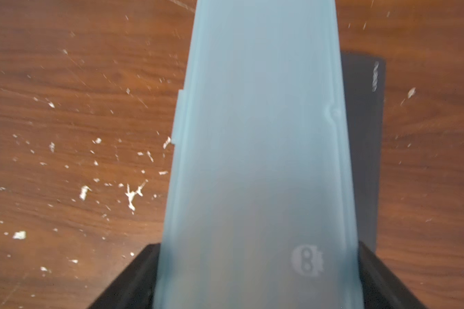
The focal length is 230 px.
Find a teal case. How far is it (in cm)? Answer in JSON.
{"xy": [248, 185], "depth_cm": 10.4}
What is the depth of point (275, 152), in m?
0.108
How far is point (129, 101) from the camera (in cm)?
28.9
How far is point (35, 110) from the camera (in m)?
0.300
